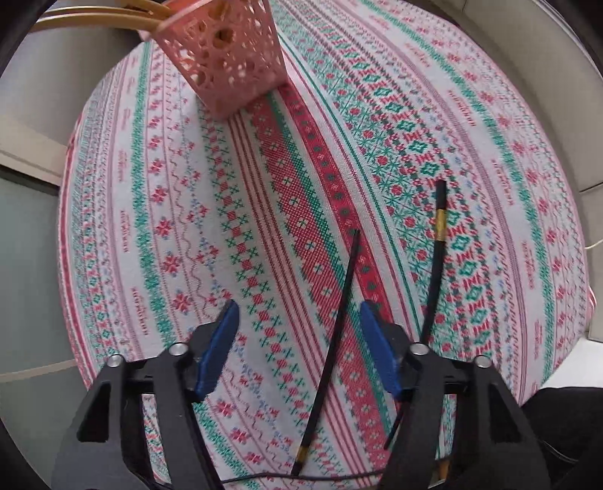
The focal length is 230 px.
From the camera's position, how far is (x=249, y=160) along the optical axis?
0.151 m

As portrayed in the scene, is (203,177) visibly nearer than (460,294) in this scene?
No

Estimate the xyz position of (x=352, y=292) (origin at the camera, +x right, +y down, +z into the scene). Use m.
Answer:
(0.030, 0.027, 0.134)

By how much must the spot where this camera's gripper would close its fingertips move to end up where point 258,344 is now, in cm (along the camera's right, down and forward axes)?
(-2.7, 2.7, 0.7)

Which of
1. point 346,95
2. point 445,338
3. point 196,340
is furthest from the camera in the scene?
point 346,95

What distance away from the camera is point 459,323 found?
0.122 m

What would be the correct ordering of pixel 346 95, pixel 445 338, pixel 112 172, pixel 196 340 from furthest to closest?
pixel 112 172, pixel 346 95, pixel 445 338, pixel 196 340

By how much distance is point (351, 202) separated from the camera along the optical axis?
0.456 feet

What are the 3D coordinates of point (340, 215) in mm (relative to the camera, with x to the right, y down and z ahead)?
(24, -19, 139)

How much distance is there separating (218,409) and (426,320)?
0.525ft

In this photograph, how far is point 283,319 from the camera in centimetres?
13.7

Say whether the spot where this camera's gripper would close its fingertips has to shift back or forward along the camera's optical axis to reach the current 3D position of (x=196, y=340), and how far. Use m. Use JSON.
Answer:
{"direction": "back", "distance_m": 0.053}

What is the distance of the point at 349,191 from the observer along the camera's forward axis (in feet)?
0.459

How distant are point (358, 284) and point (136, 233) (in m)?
0.175

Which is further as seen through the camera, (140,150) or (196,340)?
(140,150)

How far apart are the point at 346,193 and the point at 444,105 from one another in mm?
121

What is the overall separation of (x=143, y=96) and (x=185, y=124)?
10.8 centimetres

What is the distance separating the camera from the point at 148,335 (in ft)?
0.481

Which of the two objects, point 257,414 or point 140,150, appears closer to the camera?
point 257,414

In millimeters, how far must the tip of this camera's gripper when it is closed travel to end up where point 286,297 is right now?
12

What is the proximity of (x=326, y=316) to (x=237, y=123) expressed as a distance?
15.2 centimetres

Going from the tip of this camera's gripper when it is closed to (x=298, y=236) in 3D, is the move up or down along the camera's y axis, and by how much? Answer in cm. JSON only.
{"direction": "up", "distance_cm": 4.1}

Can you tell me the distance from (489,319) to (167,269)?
236 millimetres

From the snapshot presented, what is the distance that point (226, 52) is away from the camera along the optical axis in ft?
0.345

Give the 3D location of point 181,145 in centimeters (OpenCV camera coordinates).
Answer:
(-9.8, -8.3, 16.0)

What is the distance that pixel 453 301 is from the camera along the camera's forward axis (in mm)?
125

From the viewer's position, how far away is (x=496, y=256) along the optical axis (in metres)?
0.123
